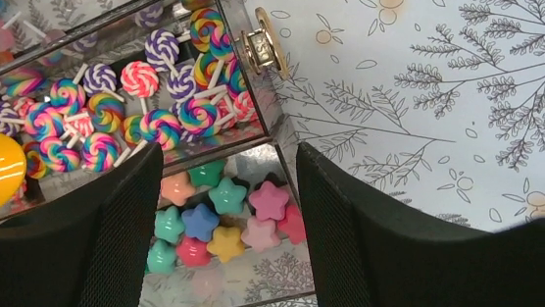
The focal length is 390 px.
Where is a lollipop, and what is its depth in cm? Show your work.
Location: (99, 151)
Edge pixels: (94, 170), (106, 134)
Apparent size = √((106 − 94)² + (170 − 134)²) = 38 px
True size ≈ 2.6 cm
Distance = focal length × true size / apparent size = 390 × 2.6 / 38 = 26.7 cm
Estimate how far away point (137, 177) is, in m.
0.11
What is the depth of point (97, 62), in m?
0.26
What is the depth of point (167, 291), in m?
0.27
